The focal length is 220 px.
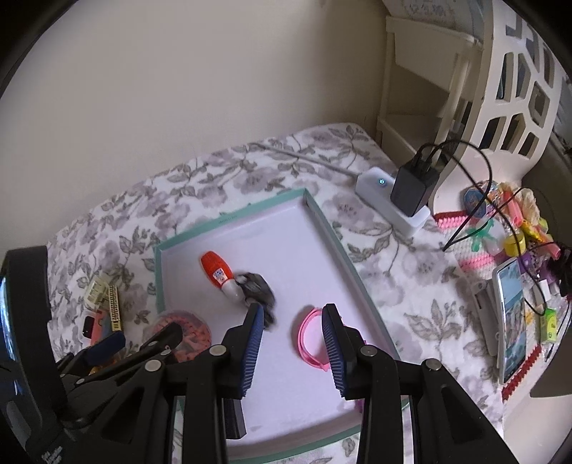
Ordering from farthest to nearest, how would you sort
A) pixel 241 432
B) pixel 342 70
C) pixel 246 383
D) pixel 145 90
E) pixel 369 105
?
pixel 369 105 → pixel 342 70 → pixel 145 90 → pixel 241 432 → pixel 246 383

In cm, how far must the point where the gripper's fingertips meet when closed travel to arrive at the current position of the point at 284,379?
12.6

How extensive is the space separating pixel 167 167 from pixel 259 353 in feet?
1.39

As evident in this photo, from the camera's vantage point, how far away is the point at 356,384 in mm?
65

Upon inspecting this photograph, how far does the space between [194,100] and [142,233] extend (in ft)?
0.89

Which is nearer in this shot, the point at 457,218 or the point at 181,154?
the point at 457,218

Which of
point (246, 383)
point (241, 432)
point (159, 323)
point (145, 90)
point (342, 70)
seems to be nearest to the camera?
point (246, 383)

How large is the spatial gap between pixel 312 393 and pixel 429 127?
0.69 m

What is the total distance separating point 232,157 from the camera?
15.63 inches

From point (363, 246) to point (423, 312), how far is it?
4.59 inches

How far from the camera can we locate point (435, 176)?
0.679 ft

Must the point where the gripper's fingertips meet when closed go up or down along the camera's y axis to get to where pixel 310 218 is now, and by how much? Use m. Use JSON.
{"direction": "up", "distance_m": 0.083}

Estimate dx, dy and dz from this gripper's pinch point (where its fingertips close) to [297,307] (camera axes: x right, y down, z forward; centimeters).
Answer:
(0.7, 2.7, 11.5)

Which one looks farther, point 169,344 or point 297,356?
point 297,356

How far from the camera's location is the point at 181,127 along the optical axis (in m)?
0.36

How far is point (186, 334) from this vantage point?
0.660 feet

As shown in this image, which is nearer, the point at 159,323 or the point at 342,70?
the point at 159,323

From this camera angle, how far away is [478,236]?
0.28m

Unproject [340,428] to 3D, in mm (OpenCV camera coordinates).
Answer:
(52, 184, 170)

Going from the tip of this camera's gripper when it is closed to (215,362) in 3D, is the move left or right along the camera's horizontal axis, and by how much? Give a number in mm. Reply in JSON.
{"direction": "left", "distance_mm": 28}

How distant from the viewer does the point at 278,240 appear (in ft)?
0.95

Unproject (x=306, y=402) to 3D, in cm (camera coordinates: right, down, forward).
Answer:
(1.7, 15.7, 19.1)

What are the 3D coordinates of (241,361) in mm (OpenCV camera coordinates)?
(-18, 41, 74)

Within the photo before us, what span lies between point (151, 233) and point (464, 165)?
19.86 inches

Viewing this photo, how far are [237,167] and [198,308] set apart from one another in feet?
0.86

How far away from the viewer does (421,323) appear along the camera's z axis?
0.719 ft

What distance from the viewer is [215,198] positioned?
1.125 ft
